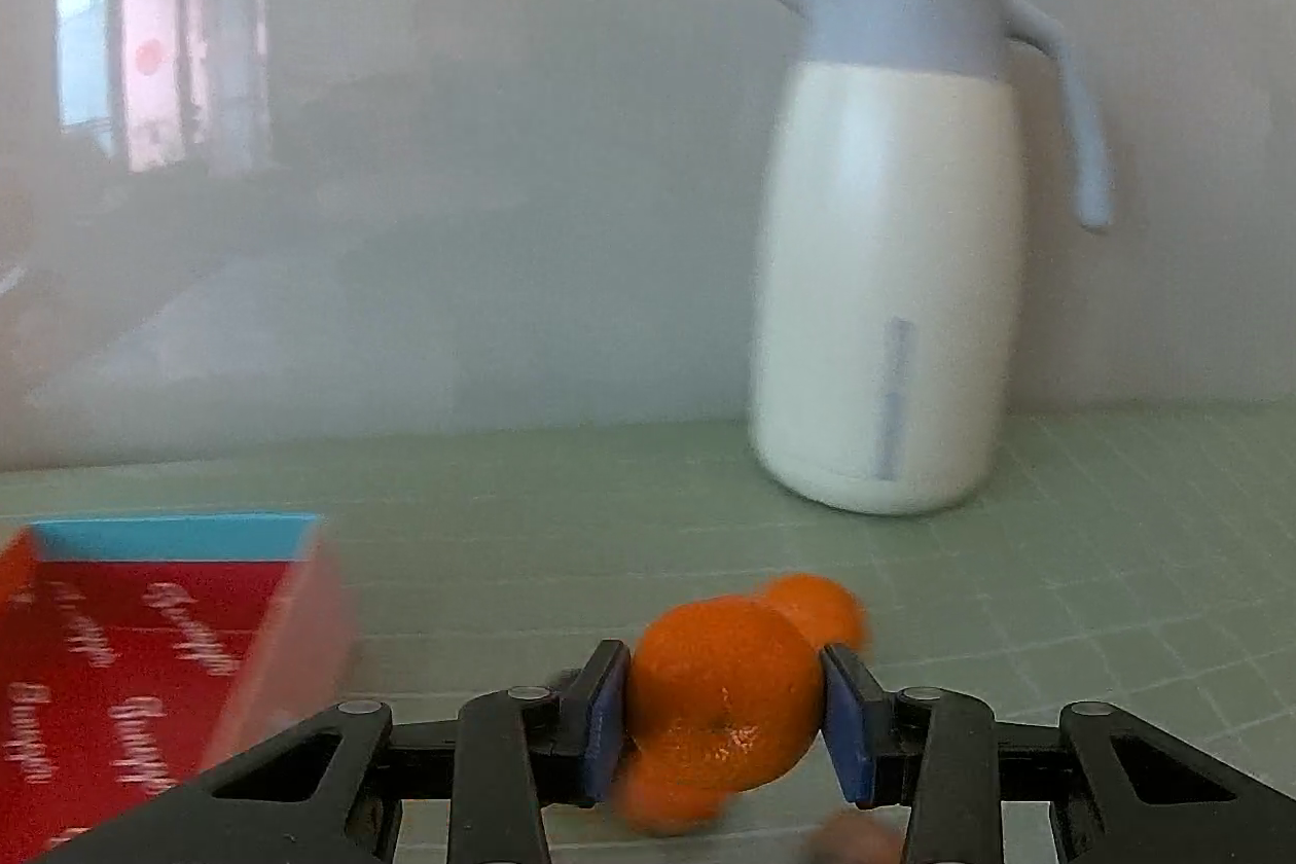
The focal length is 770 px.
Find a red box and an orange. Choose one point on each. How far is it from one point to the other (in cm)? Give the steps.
Red box: at (111, 657), depth ≈ 25.4 cm
Orange: at (723, 699), depth ≈ 12.4 cm
Offset across the image ≈ 27.7 cm
Depth offset = 25.4 - 12.4 = 13.0 cm
Total distance = √(offset across the image² + depth offset²) = √(27.7² + 13.0²) = 30.6 cm
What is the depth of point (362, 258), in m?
0.410
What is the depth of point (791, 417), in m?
0.372
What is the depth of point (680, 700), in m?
0.125
